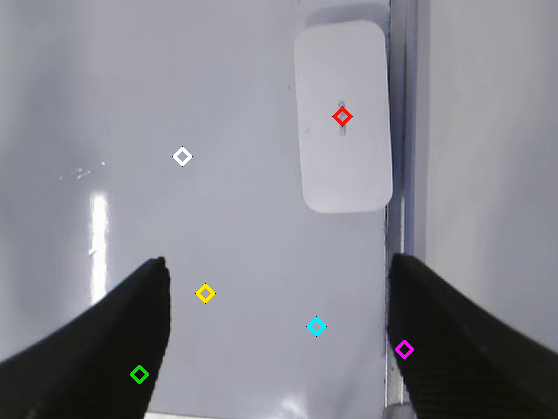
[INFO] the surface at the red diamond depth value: 0.29m
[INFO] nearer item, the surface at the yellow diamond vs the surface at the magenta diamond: the surface at the magenta diamond
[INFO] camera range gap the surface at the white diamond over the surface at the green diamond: 0.24m
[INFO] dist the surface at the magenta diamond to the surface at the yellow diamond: 0.26m
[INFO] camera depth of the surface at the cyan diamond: 0.33m
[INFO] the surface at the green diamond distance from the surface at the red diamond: 0.23m
